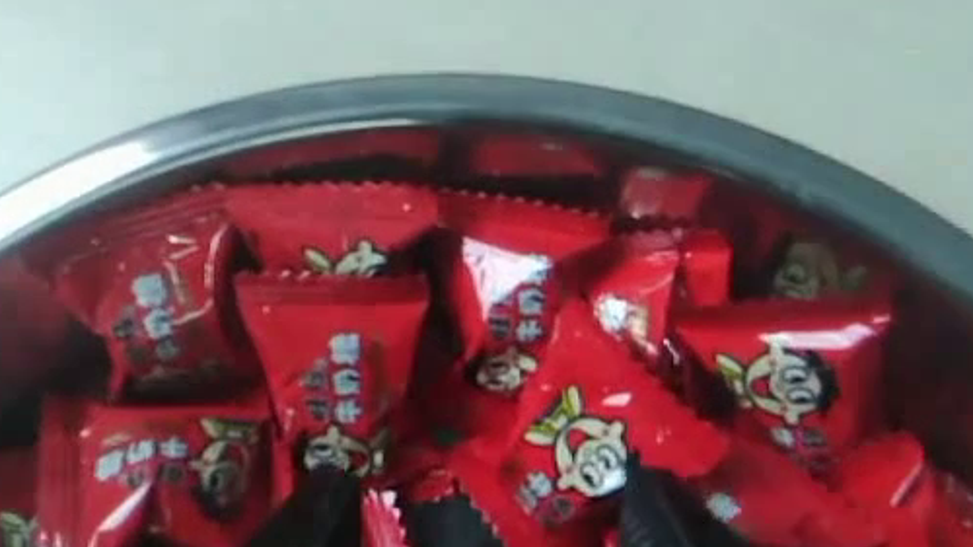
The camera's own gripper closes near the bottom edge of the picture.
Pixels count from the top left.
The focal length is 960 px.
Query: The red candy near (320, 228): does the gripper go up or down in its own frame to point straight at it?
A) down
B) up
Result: B
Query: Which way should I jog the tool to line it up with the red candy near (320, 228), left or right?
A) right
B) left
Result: B
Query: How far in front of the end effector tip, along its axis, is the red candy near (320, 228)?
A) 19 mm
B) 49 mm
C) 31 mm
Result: C
